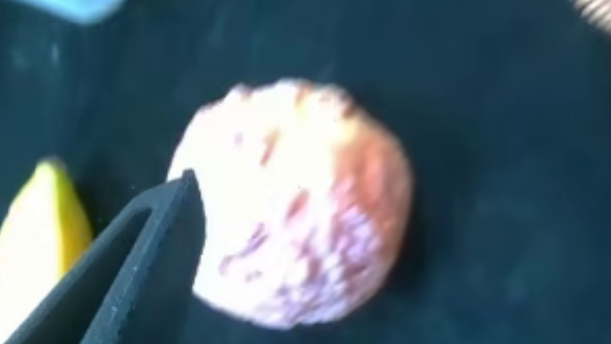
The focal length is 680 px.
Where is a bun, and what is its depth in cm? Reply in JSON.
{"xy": [297, 197], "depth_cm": 17.7}
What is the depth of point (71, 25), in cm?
24.7
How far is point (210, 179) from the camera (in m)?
0.186
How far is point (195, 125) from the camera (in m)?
0.203
